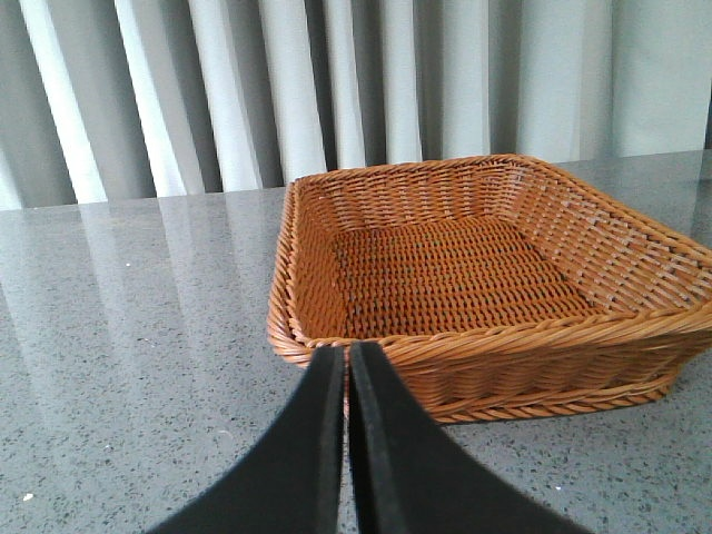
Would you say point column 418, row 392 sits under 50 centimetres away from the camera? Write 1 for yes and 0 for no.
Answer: 1
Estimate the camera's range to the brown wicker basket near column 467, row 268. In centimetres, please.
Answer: 43.2 centimetres
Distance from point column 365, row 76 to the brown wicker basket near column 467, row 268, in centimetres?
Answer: 39.5 centimetres
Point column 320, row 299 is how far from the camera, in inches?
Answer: 13.6 inches
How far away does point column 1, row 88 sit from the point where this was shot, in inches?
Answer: 28.3 inches
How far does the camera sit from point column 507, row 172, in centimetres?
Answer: 53.6 centimetres
